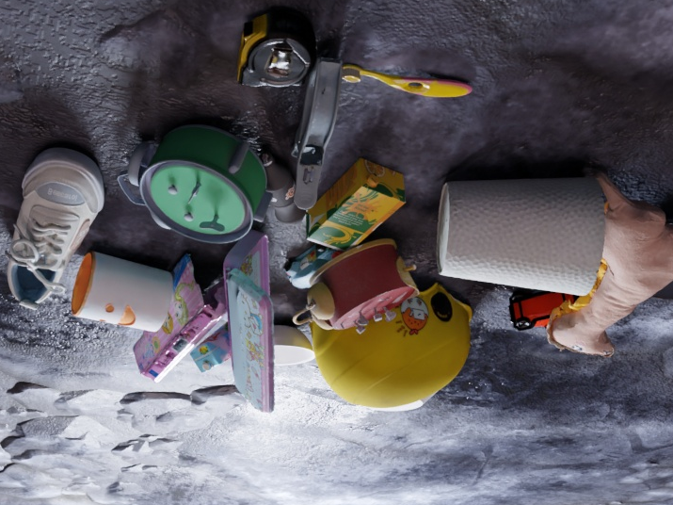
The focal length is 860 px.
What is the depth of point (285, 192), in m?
0.933
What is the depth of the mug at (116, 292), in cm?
108.3
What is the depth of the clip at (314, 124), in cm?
85.3
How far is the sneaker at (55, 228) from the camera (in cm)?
97.4
